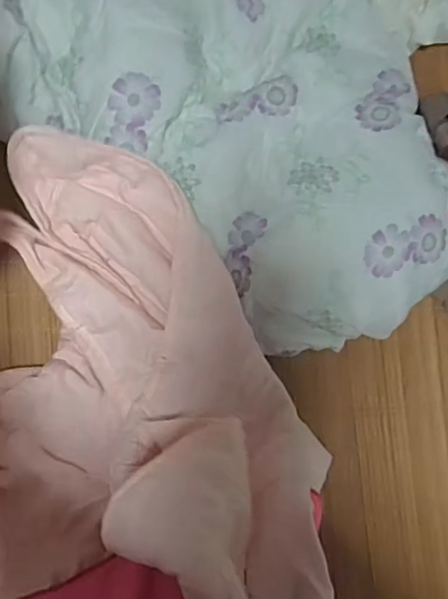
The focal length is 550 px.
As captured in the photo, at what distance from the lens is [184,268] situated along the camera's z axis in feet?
2.136

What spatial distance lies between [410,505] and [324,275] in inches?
14.47

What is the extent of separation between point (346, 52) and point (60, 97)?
0.399 metres

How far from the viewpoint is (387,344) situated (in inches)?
32.74

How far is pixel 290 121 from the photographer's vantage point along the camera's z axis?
0.761 metres

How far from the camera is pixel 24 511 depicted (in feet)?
2.045

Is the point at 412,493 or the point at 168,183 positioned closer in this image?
the point at 168,183

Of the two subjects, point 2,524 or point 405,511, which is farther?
point 405,511

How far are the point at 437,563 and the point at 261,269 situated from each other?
1.640 ft

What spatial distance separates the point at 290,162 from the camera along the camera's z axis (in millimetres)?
762

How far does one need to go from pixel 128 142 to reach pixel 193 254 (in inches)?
6.46

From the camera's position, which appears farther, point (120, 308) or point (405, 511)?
point (405, 511)

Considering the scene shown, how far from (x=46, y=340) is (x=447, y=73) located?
72.7cm

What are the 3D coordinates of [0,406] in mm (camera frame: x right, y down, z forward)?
(-285, 137, 658)

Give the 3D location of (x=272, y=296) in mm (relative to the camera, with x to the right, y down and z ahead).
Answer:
(60, 0, 752)

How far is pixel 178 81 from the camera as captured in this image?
703 millimetres

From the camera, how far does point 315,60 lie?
0.774m

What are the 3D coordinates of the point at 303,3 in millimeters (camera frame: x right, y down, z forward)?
(99, -392, 779)

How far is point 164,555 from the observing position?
16.92 inches

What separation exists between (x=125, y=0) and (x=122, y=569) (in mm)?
677

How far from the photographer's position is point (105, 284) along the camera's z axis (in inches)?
25.97
